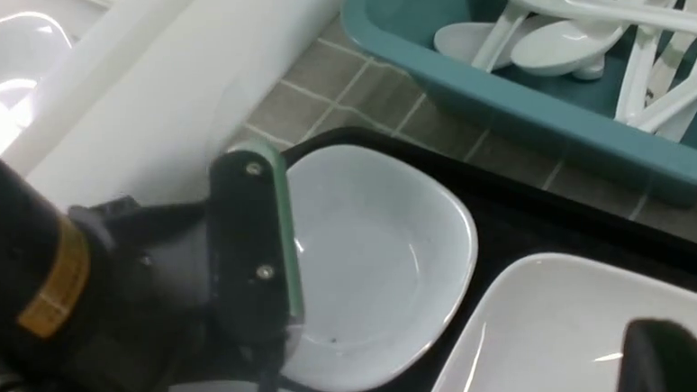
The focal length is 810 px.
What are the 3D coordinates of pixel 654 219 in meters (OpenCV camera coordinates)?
(0.161, 0.012, 0.423)

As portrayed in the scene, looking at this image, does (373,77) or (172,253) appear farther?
(373,77)

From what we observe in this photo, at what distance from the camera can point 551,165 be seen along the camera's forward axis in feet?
1.484

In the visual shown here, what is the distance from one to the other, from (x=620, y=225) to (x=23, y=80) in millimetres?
357

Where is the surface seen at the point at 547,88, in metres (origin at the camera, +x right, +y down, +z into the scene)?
(0.115, -0.062, 0.466)

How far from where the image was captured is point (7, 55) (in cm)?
50.5

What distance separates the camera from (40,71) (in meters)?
0.497

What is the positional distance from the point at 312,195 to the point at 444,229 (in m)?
0.079

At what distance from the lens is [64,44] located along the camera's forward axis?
48.0 centimetres

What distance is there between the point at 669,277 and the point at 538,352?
0.074 m

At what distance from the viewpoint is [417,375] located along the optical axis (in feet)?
1.331

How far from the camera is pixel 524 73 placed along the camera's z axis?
0.474 m

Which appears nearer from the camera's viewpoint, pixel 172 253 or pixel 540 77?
pixel 172 253

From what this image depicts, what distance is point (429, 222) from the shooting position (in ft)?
1.409

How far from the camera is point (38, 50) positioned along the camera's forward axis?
1.618 ft

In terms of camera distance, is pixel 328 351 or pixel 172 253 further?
pixel 328 351

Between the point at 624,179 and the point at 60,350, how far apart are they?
0.946 ft

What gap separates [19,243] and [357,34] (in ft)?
0.705

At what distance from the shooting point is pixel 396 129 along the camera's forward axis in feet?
1.599

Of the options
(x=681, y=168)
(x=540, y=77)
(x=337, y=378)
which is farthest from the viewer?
(x=540, y=77)

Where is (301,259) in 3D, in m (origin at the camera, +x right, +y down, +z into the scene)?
(-0.026, 0.035, 0.449)

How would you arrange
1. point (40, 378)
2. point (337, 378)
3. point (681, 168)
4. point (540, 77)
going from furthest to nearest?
1. point (540, 77)
2. point (337, 378)
3. point (681, 168)
4. point (40, 378)

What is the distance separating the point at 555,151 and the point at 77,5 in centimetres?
36.8
